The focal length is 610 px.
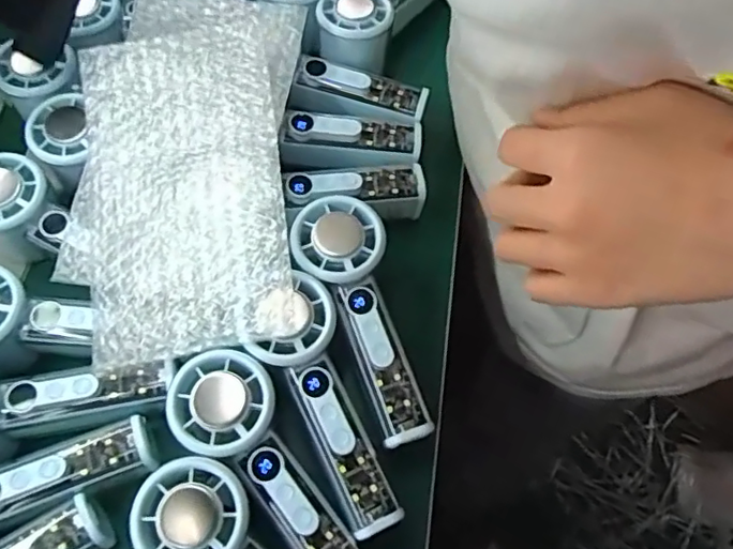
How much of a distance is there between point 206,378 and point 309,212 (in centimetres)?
11.8

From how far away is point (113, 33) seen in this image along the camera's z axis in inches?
17.93

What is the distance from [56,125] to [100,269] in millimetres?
115

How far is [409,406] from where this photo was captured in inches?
13.80

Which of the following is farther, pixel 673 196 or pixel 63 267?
pixel 63 267

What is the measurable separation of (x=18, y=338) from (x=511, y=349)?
0.363 meters

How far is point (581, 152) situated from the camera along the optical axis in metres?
0.225

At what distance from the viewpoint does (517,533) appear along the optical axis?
1.032 metres

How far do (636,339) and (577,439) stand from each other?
80.3 cm

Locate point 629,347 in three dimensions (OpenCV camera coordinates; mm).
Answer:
(161, 45, 387)

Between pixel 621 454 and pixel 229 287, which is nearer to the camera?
pixel 229 287

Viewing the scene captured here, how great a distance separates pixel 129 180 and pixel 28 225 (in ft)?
0.244

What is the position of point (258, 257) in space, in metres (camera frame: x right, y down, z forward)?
(-0.063, -0.010, 0.349)

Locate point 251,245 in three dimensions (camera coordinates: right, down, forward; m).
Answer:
(-0.068, -0.017, 0.353)

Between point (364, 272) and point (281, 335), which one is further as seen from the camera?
point (364, 272)

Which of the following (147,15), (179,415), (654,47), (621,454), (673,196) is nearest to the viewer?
(654,47)

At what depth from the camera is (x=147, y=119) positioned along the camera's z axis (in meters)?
0.388

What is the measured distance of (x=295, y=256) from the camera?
1.189 ft

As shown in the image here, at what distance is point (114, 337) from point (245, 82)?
0.593ft

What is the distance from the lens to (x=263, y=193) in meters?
0.365

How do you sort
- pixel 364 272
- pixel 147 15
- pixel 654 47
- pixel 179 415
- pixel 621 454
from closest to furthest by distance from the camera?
pixel 654 47, pixel 179 415, pixel 364 272, pixel 147 15, pixel 621 454

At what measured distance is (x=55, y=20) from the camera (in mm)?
381

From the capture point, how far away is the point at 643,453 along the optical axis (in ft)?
3.608
